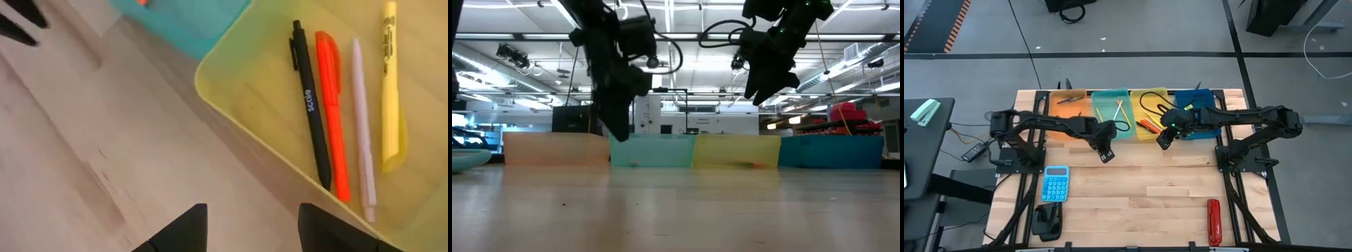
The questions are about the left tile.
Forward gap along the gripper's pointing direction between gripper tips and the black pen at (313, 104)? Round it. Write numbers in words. Fourteen centimetres.
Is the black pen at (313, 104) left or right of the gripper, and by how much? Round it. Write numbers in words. Six centimetres right.
